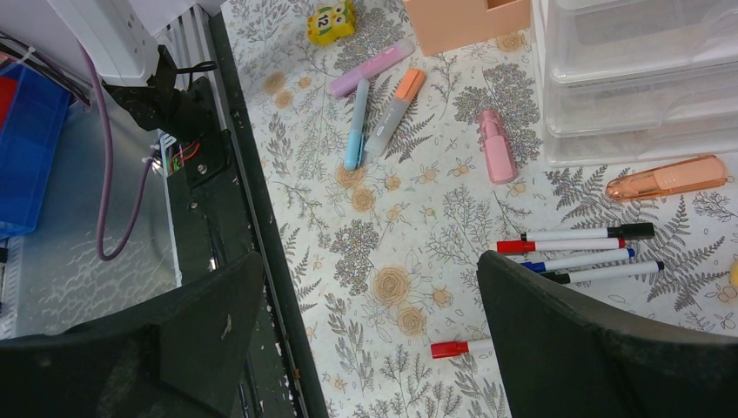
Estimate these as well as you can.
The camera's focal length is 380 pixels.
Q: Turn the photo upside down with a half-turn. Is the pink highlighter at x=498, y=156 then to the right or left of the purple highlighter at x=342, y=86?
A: left
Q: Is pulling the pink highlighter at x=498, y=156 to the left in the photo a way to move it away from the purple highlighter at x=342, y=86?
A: no
